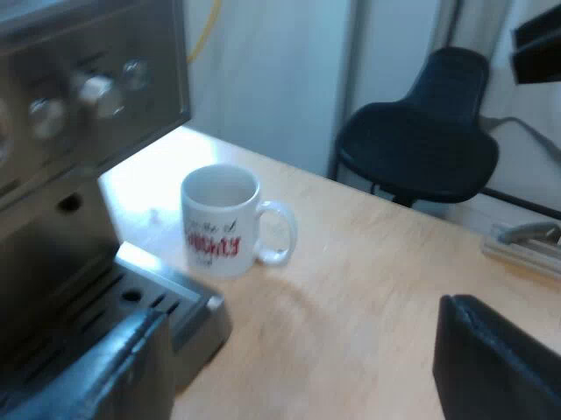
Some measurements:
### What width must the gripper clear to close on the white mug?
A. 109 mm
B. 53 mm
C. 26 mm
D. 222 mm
A

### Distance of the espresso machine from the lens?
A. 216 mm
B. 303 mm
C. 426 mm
C

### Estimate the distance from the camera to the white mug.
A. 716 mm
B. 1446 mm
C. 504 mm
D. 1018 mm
C

